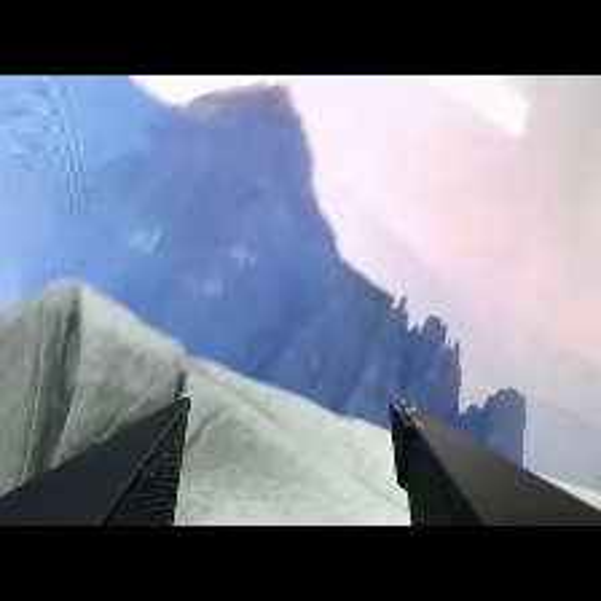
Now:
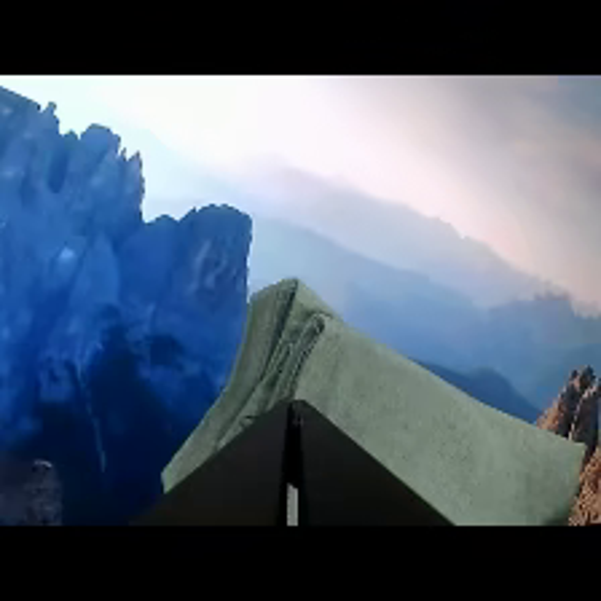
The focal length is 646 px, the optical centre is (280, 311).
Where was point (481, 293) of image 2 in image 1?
[569, 400]
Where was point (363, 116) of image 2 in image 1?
[469, 185]
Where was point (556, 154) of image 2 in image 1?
out of view
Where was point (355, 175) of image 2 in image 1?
[462, 258]
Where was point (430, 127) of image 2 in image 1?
[527, 202]
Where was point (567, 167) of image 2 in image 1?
out of view
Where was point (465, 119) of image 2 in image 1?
[555, 195]
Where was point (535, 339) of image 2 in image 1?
out of view
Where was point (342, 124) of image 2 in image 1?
[449, 193]
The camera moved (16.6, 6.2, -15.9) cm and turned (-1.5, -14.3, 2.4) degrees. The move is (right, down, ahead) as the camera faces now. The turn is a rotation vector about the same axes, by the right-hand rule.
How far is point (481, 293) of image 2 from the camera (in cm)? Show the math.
Same point in image 1: (569, 400)
Lens distortion: small
Without the rotation = (569, 400) rotated by (1.5, 14.3, -2.4) degrees = (795, 378)
Parallax in x = 795 − 481 = 314 px
Pixels from centre = 795 − 280 = 515 px
Depth = (focal length × move right − pixels from centre × move ahead) ÷ parallax = (646 × 16.6 − 515 × (-15.9)) ÷ 314 = (10723.6 − (-8188.5)) ÷ 314 = 18912.1 ÷ 314 = 60.2 cm
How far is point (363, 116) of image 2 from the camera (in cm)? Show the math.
Same point in image 1: (469, 185)
Lens distortion: small
Without the rotation = (469, 185) rotated by (1.5, 14.3, -2.4) degrees = (657, 139)
Parallax in x = 657 − 363 = 294 px
Pixels from centre = 657 − 280 = 377 px
Depth = (focal length × move right − pixels from centre × move ahead) ÷ parallax = (646 × 16.6 − 377 × (-15.9)) ÷ 294 = (10723.6 − (-5994.3)) ÷ 294 = 16717.9 ÷ 294 = 56.9 cm
